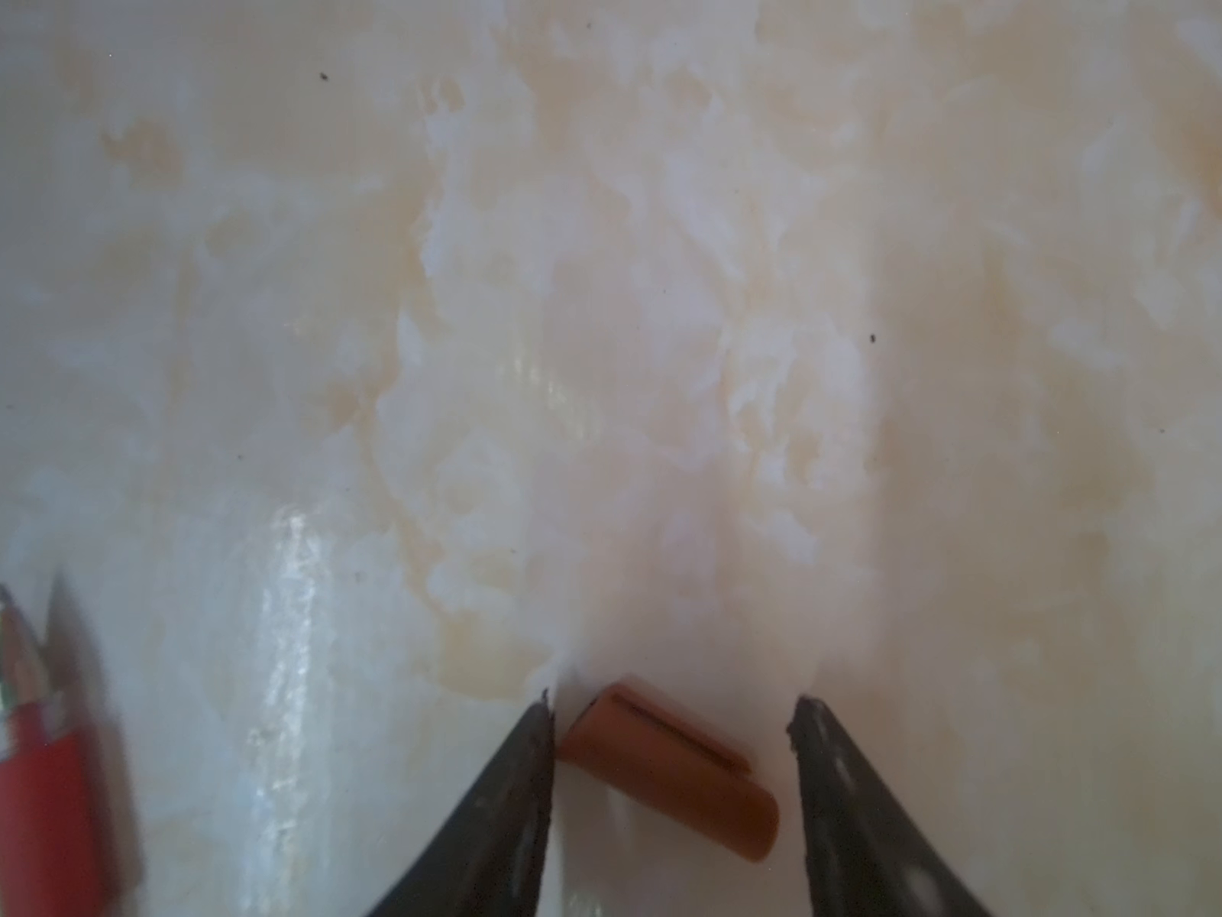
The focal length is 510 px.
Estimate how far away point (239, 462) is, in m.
0.097
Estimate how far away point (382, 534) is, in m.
0.099
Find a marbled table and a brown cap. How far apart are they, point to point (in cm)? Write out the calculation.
Marbled table: pixel (647, 318), depth ≈ 10.8 cm
Brown cap: pixel (667, 782), depth ≈ 9.4 cm
Difference in the image plane ≈ 8.3 cm
Depth difference = 10.8 − 9.4 = 1.4 cm
Distance = √(difference in the image plane² + depth difference²) = √(8.3² + 1.4²) = 8.4 cm
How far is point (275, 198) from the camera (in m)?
0.102
